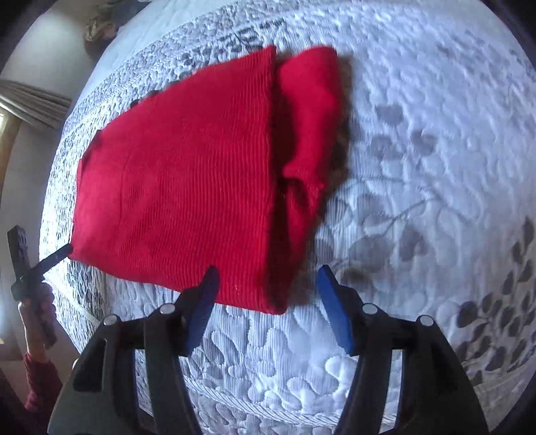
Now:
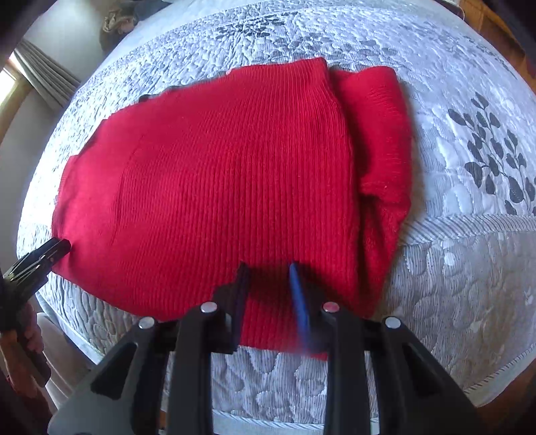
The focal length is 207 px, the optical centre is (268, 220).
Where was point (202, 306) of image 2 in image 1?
on the gripper
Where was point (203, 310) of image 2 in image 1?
on the gripper
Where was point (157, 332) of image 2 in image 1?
on the gripper
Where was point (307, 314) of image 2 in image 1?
on the gripper
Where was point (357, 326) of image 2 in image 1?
on the gripper
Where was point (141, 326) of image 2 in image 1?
on the gripper
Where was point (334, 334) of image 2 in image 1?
on the gripper
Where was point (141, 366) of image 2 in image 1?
on the gripper
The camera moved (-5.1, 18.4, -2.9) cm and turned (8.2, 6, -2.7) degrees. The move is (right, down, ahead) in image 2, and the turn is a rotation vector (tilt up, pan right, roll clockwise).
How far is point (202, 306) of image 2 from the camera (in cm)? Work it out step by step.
In image 1: it moves with the camera, so can't triangulate
Depth ≈ 7.7 cm
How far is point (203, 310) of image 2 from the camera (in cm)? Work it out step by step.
In image 1: it moves with the camera, so can't triangulate
Depth ≈ 7.4 cm
